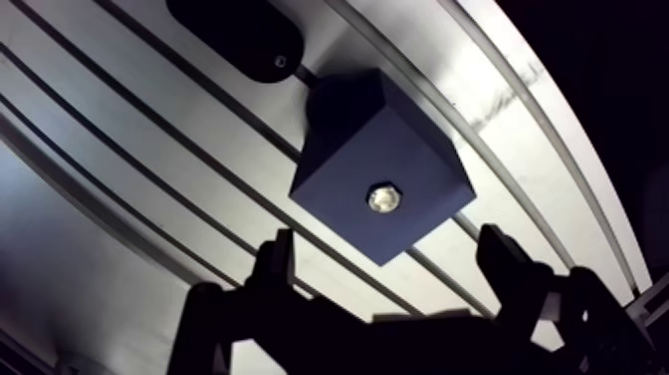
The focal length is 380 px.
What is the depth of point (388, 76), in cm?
23.7
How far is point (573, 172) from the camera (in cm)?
26.3
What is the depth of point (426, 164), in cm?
19.1
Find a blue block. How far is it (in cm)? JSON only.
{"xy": [374, 142], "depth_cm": 18.7}
